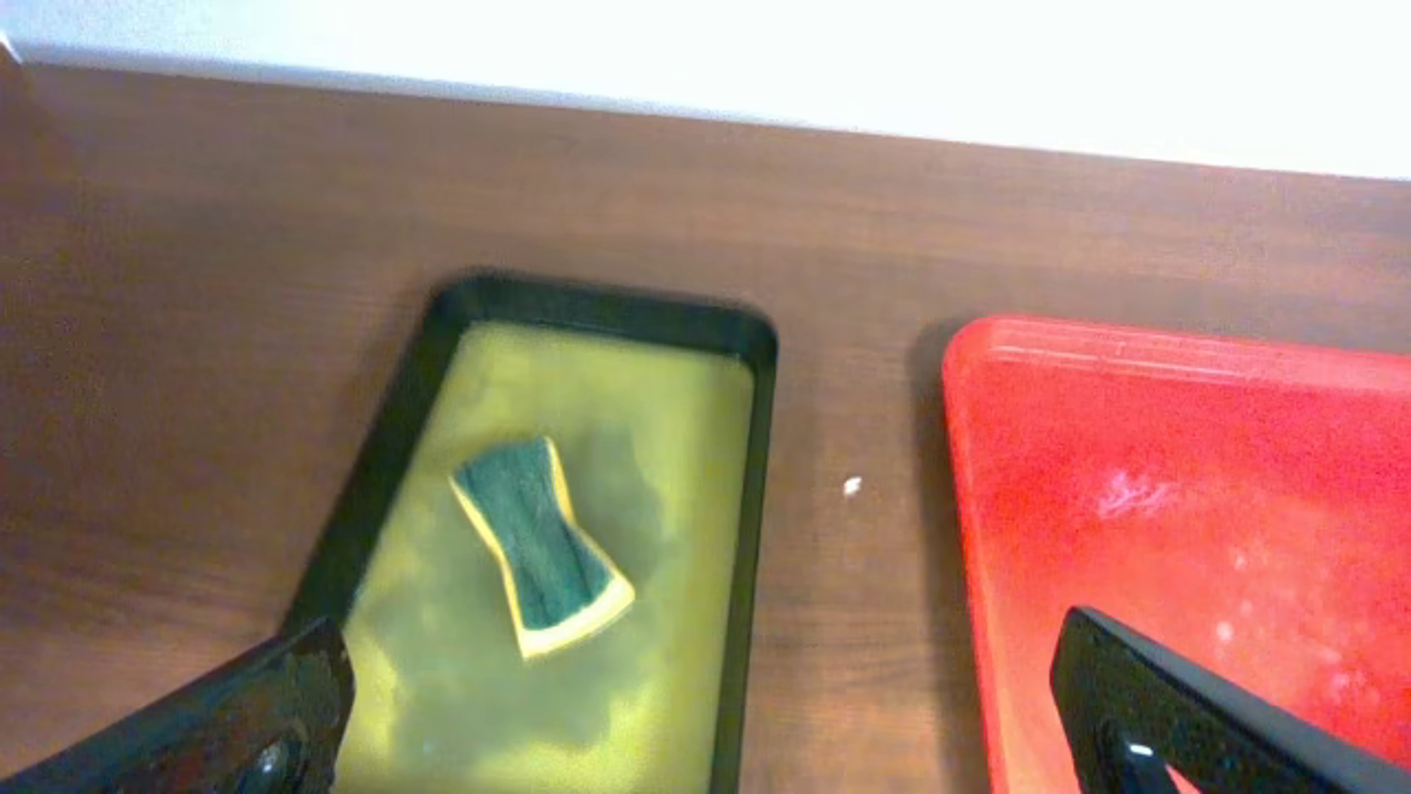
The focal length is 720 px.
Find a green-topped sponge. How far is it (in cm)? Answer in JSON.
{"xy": [569, 594], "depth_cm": 30.4}
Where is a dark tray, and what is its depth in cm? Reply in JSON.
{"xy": [497, 296], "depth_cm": 40.9}
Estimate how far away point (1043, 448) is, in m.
0.398
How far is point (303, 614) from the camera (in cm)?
28.9
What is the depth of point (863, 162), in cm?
53.2
